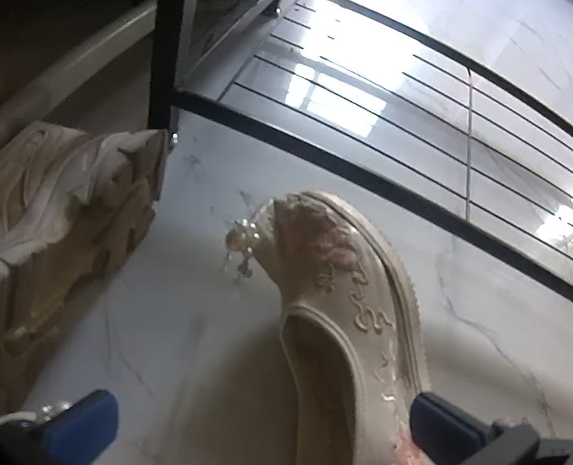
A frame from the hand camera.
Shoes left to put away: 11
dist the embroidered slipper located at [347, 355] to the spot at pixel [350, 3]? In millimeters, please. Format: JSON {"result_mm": 490}
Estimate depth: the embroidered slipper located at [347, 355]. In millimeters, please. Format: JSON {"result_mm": 219}
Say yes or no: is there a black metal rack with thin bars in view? Yes, there is.
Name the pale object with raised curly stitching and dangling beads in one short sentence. It is an embroidered shoe.
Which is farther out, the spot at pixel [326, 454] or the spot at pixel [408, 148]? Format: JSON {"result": "spot at pixel [408, 148]"}
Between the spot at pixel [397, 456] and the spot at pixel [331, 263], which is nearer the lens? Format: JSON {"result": "spot at pixel [397, 456]"}
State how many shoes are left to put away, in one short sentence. There are 11 shoes left to put away.
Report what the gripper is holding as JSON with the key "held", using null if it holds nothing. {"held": null}
